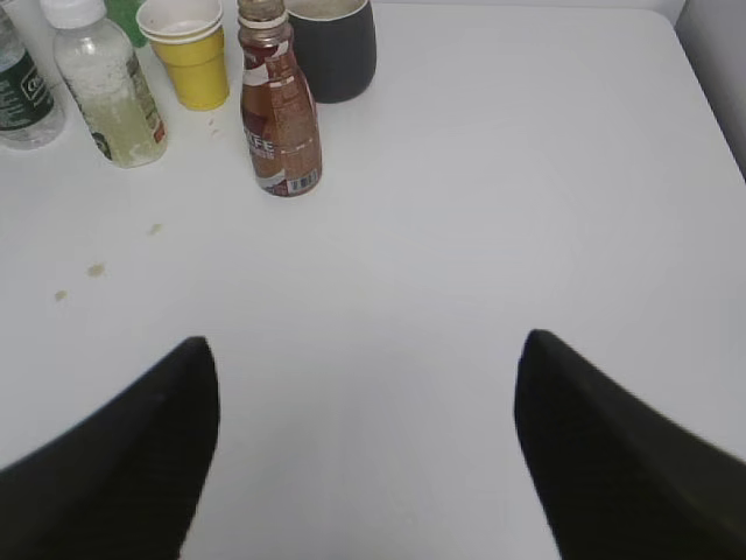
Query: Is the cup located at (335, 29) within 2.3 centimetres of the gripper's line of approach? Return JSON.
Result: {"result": false}
